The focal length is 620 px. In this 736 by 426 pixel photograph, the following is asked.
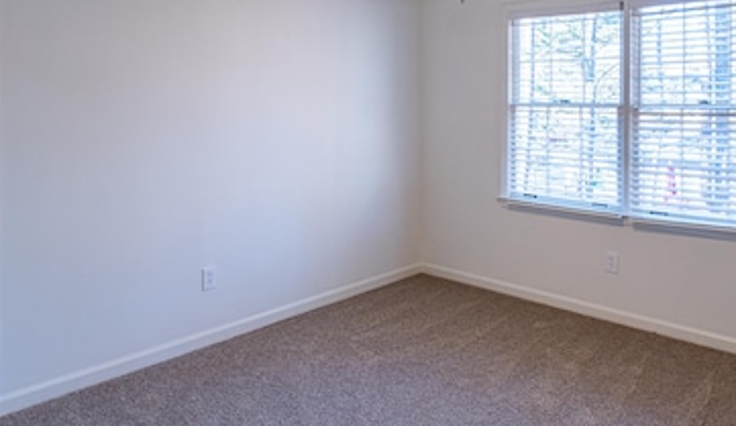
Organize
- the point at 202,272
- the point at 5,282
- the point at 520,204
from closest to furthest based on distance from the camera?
the point at 5,282, the point at 202,272, the point at 520,204

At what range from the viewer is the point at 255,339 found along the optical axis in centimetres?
386

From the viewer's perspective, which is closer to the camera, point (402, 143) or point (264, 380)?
point (264, 380)

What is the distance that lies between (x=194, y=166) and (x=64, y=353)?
1.20 m

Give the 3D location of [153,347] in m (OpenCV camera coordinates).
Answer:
(-1.20, 0.75, 3.49)

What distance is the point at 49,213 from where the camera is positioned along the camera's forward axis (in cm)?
299

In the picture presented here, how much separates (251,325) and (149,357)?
71 centimetres

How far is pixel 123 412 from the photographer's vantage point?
294 centimetres

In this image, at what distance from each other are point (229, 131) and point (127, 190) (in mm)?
741

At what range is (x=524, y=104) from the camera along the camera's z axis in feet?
14.7

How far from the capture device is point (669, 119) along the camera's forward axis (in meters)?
3.78

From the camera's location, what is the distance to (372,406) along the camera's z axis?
301cm

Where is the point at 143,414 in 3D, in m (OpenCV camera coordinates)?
(-1.05, 0.94, 2.92)

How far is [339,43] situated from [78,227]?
222 centimetres

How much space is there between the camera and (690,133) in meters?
3.71

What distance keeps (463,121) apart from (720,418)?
2.70 meters

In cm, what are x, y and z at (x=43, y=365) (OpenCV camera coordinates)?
(-159, 74, 304)

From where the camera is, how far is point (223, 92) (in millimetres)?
3678

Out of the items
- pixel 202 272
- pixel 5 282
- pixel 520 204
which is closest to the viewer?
pixel 5 282

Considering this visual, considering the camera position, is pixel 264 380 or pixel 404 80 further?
pixel 404 80

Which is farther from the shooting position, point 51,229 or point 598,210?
point 598,210

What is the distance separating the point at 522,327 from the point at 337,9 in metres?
2.54

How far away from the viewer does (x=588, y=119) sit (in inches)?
164
